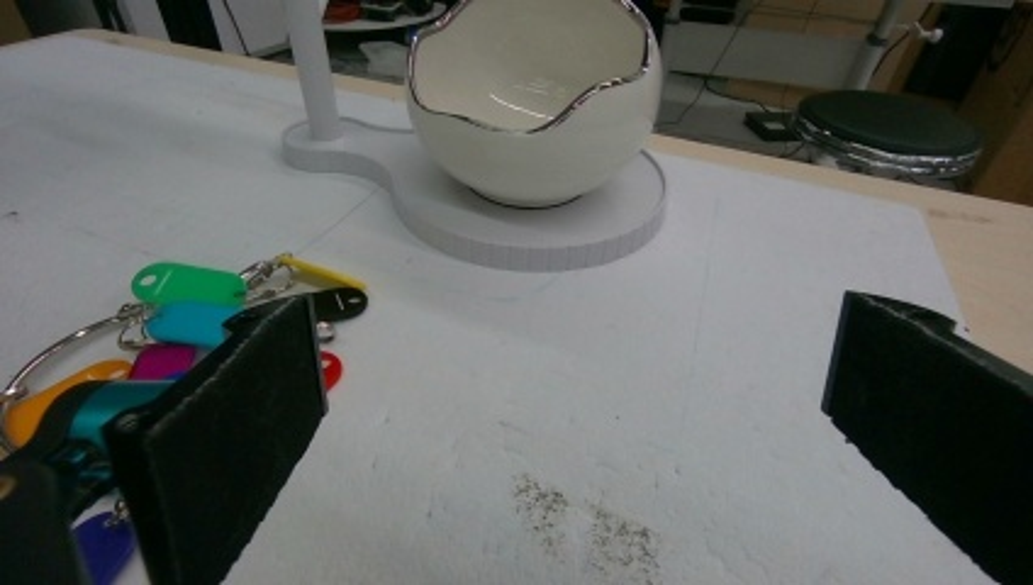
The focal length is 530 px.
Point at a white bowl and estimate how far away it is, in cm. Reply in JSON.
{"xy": [537, 71], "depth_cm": 31.9}
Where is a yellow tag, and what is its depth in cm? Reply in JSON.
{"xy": [310, 269], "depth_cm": 25.0}
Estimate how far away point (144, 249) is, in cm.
27.2
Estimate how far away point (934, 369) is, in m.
0.066
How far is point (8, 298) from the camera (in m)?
0.241
